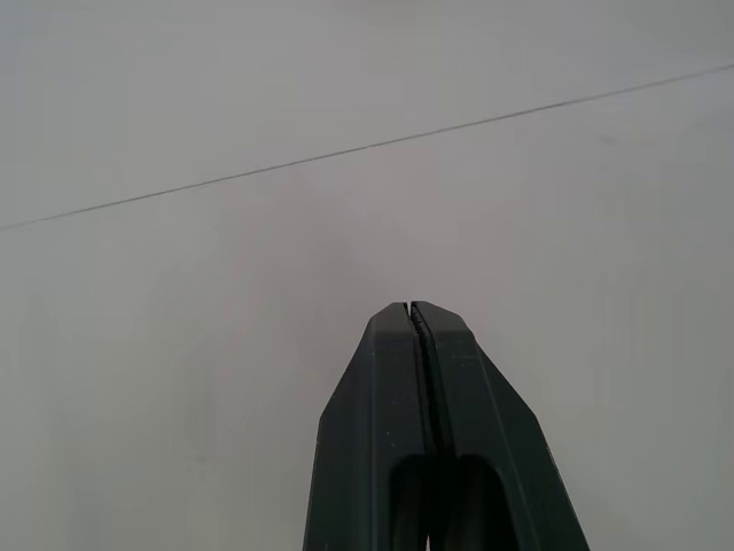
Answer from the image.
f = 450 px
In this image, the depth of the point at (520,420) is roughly 0.06 m.
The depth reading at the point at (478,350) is 0.07 m.
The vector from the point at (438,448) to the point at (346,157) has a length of 0.21 m.
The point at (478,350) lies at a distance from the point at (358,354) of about 0.02 m.
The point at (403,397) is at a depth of 0.06 m.
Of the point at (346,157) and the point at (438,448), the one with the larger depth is the point at (346,157).
